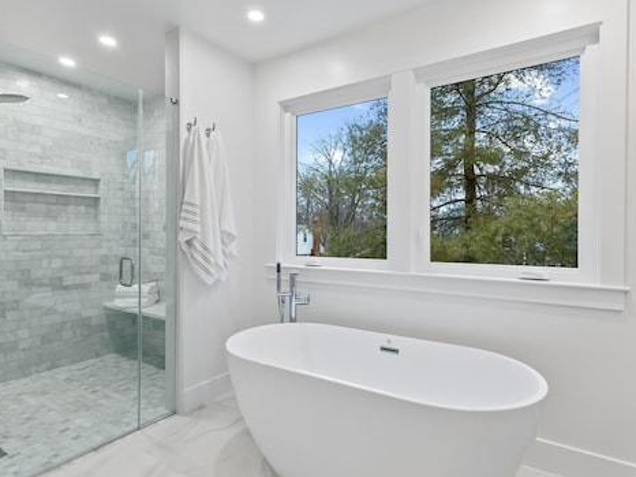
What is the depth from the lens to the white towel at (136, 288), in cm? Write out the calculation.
Edges: (114, 292), (158, 288)
Physical span parallel to the image plane ≈ 28.5 cm
Span in pixels = √((158 - 114)² + (292 - 288)²) = 44 px
Focal length ≈ 390 px
Distance = focal length · physical span / span in pixels = 390 · 28.5 / 44 = 252.6 cm
